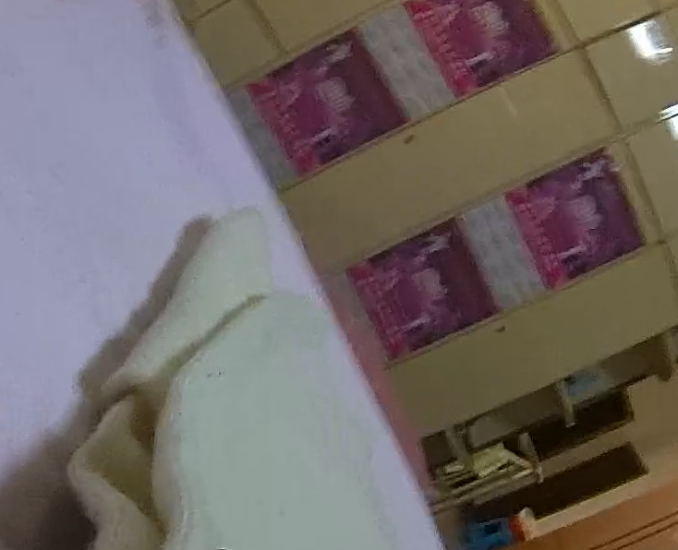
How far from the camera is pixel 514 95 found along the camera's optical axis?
2.249 meters

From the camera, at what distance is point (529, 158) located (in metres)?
2.296

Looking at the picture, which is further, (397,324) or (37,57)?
(397,324)

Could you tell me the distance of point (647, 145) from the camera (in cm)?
225.5

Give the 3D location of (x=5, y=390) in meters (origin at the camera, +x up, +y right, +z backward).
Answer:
(-0.020, -0.060, -0.114)

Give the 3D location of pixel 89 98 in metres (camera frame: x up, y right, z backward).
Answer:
(0.058, -0.075, -0.204)

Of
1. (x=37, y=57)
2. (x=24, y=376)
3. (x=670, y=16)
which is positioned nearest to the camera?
(x=24, y=376)

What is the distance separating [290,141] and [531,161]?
813 millimetres

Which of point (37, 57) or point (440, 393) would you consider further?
point (440, 393)

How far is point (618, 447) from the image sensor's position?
4891mm

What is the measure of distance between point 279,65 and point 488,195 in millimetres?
809

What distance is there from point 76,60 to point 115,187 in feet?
0.169

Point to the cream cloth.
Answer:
(173, 491)

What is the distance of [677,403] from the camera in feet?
14.287

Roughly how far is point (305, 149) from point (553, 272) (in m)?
0.949

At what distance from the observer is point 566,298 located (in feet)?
7.877

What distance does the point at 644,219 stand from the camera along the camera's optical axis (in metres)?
2.316

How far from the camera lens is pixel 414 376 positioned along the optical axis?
2.485 metres
